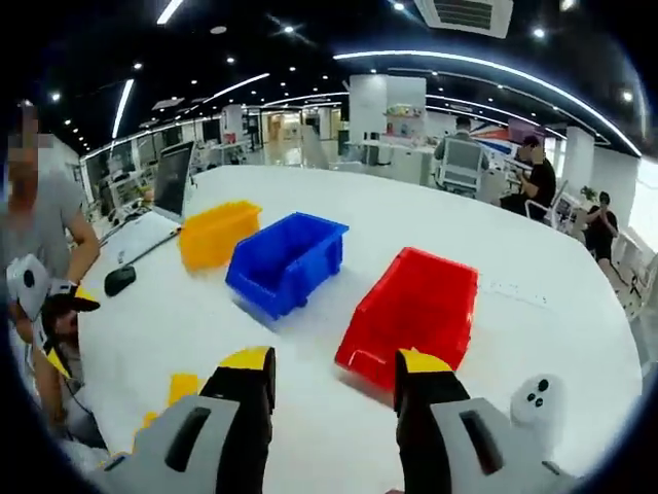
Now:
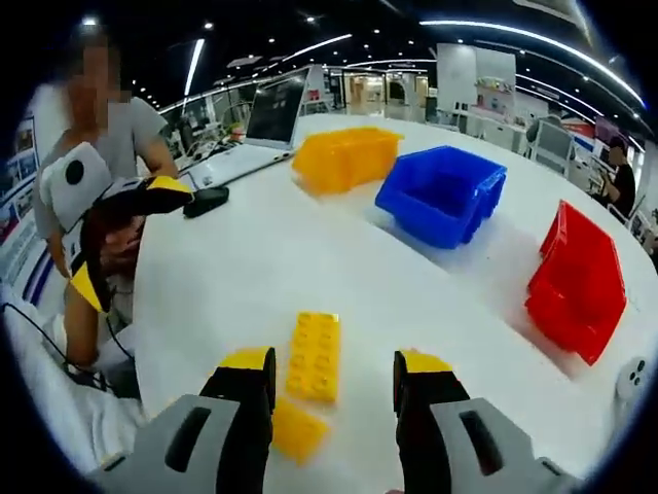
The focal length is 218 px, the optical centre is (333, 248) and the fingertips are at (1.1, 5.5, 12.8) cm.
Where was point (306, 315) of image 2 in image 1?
[178, 376]
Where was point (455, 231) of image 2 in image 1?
[276, 304]
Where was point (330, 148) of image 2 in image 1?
[202, 230]
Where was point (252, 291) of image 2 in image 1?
[149, 360]
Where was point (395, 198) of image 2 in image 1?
[237, 279]
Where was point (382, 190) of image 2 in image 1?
[229, 273]
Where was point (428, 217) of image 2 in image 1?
[256, 295]
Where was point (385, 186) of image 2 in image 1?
[230, 270]
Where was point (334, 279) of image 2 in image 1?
[196, 349]
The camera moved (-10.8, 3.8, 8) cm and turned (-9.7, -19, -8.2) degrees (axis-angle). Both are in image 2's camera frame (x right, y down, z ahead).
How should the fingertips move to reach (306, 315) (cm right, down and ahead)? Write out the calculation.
In image 1: (178, 376)
Lens distortion: too large to triangulate
Estimated depth ≈ 15.3 cm
Right of the camera ≈ -2.0 cm
Down from the camera ≈ 4.9 cm
From the fingertips = (right, down, depth) − fingertips = (-2.0, 4.9, 15.3) − (1.1, 5.5, 12.8) = (-3.1, -0.6, 2.5) cm
Is that point where the fingertips would close? no
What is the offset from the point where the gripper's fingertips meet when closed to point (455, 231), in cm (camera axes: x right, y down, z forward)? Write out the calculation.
In image 1: (276, 304)
Lens distortion: too large to triangulate
Estimated depth ≈ 18.4 cm
Right of the camera ≈ 11.7 cm
Down from the camera ≈ -1.7 cm
From the fingertips = (right, down, depth) − fingertips = (11.7, -1.7, 18.4) − (1.1, 5.5, 12.8) = (10.6, -7.2, 5.6) cm
Is that point where the fingertips would close? no
